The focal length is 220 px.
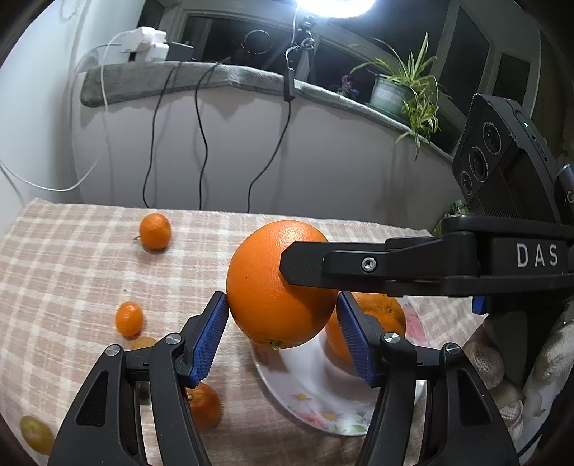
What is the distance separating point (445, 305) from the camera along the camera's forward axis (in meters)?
0.265

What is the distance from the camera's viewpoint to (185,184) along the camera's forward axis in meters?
0.434

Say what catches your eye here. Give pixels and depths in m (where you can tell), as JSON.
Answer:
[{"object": "large orange", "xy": [272, 286], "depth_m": 0.100}, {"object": "kumquat", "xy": [129, 318], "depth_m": 0.132}, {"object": "mandarin", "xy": [154, 231], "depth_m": 0.194}, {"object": "greenish fruit", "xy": [36, 433]}, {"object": "checked tablecloth", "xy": [72, 258]}]

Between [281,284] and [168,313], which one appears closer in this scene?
[281,284]

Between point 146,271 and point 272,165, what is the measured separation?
34.7 centimetres

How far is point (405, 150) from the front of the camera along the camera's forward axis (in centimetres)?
48.8

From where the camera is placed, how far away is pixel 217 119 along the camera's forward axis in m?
0.359

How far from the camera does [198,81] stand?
29.0cm

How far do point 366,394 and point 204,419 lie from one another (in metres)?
0.128

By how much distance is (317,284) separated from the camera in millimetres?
85

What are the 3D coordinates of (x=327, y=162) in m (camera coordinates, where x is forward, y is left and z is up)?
(0.476, -0.102, 0.172)

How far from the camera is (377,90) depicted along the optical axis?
0.462 metres

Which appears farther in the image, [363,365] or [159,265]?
[159,265]

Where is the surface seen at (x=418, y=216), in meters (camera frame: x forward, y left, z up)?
(0.686, -0.489, 0.076)

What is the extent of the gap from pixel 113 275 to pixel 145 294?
4.4 centimetres

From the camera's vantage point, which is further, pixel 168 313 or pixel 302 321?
pixel 168 313

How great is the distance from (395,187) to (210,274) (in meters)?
0.568

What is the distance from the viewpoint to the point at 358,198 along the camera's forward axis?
0.572 meters
